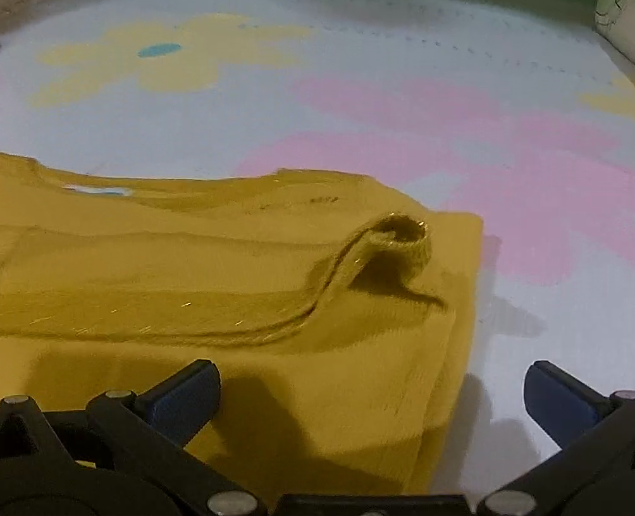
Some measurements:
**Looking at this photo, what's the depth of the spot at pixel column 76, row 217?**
228 millimetres

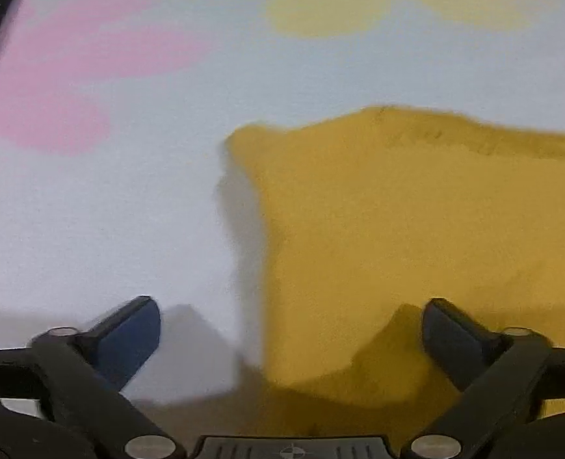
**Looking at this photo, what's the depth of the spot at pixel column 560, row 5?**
325 millimetres

